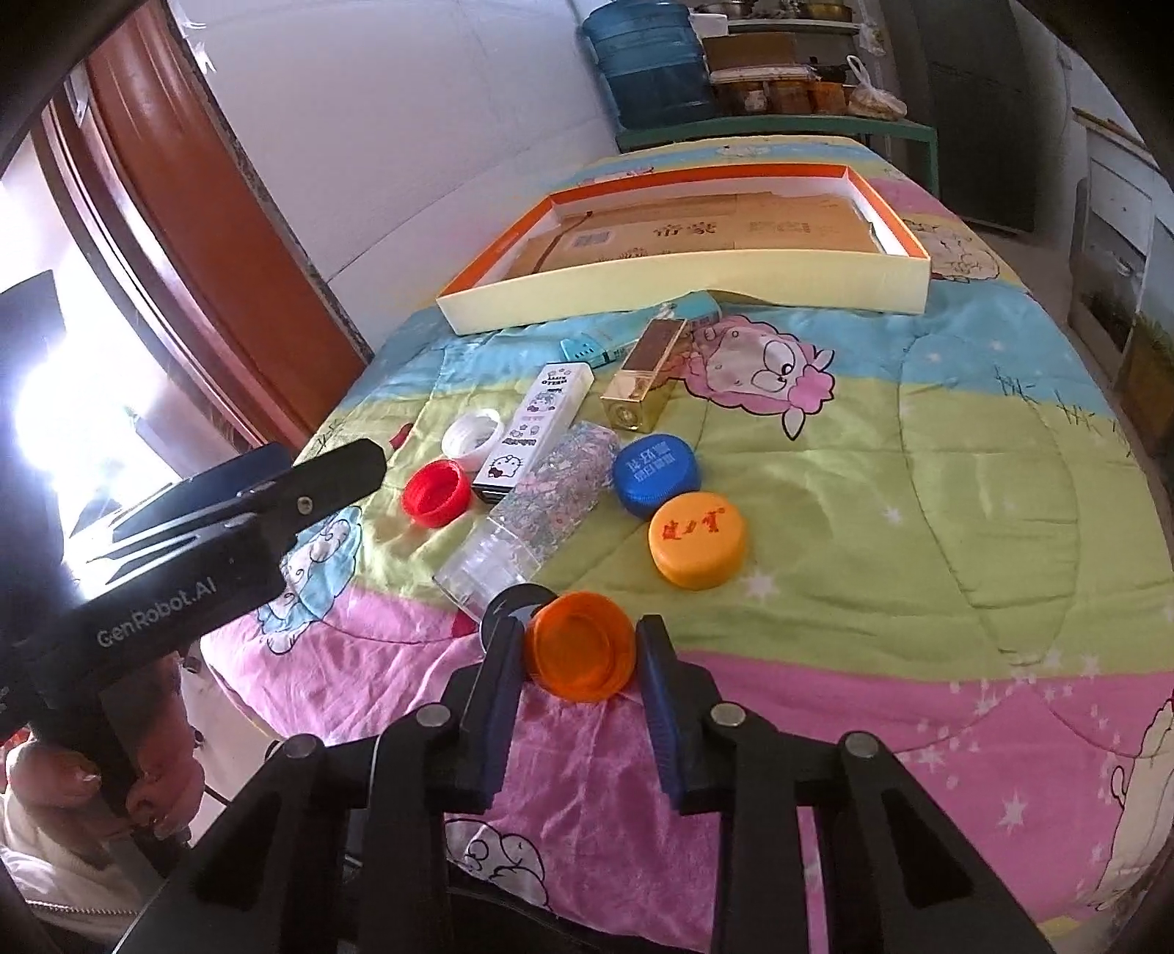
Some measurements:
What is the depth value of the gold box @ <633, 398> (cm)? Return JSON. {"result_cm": 17}
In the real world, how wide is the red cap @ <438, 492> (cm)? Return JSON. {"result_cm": 3}
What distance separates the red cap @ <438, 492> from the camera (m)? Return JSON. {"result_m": 0.20}
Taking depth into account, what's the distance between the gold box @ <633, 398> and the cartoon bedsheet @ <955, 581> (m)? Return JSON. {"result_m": 0.13}
